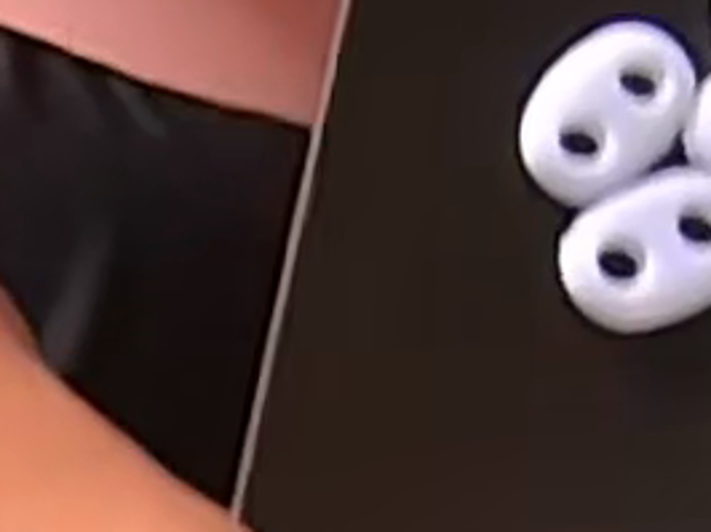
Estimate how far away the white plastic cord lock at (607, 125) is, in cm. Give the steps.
Endpoints: (676, 41), (535, 184)
Actual span ≈ 2.3 cm
Span in the image = √((676 - 535)² + (184 - 41)²) = 201 px
Focal length ≈ 1810 px
Depth = focal length × actual span / span in the image = 1810 × 2.3 / 201 = 20.7 cm
